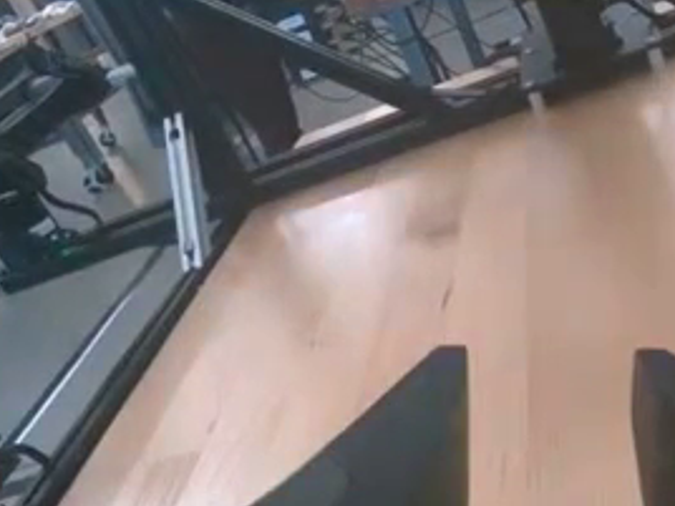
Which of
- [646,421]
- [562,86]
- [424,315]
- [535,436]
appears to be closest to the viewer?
[646,421]

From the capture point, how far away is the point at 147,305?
670mm

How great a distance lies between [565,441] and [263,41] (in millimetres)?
519

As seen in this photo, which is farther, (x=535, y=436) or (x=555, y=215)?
(x=555, y=215)

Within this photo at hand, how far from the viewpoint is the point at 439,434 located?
77 millimetres

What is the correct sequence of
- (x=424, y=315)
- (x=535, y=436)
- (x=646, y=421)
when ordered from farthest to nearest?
(x=424, y=315) → (x=535, y=436) → (x=646, y=421)

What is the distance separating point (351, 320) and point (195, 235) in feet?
0.856

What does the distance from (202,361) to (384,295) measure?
132 millimetres

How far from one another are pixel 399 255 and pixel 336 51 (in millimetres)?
260

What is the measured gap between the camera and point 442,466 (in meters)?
0.073

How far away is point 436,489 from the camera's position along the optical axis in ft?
0.230

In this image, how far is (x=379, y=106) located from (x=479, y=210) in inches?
10.42

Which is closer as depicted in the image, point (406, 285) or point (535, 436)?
point (535, 436)

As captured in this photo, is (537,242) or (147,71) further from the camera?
(147,71)

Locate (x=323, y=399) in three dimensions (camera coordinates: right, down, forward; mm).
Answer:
(-5, 79, 445)

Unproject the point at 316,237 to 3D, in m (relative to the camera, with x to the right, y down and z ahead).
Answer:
(-0.014, -0.012, 0.673)

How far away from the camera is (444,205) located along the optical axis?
609 mm

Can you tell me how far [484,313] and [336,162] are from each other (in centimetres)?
36.8

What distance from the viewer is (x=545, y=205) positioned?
0.529m

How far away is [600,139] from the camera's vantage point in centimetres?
58.1

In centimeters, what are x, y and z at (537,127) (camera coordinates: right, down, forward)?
(16.8, -10.5, 65.8)

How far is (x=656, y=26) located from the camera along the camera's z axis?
0.680m

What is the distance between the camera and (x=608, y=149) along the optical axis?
557 mm
